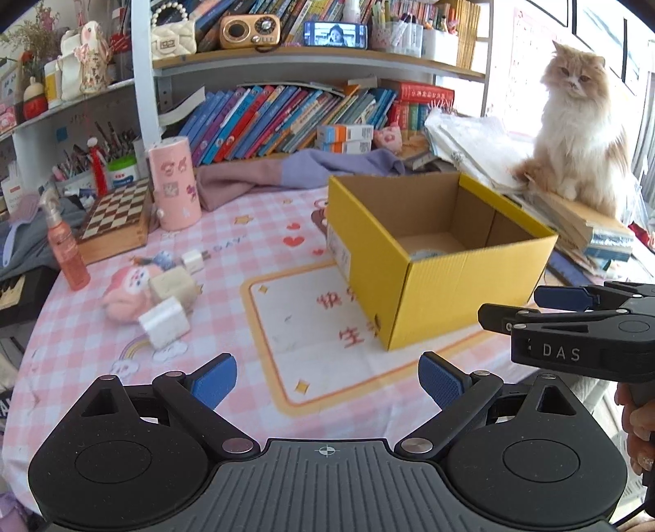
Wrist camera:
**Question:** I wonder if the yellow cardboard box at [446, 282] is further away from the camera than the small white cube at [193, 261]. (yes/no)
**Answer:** no

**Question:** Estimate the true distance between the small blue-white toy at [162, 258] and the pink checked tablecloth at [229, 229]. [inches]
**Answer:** 5.8

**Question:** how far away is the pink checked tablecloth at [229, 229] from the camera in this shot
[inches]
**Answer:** 20.1

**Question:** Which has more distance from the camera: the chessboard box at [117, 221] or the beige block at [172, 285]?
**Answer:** chessboard box

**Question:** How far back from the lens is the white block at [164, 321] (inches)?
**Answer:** 11.5

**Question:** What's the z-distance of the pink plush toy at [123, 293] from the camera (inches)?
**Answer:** 12.7

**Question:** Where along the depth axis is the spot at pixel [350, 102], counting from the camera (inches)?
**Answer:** 28.3

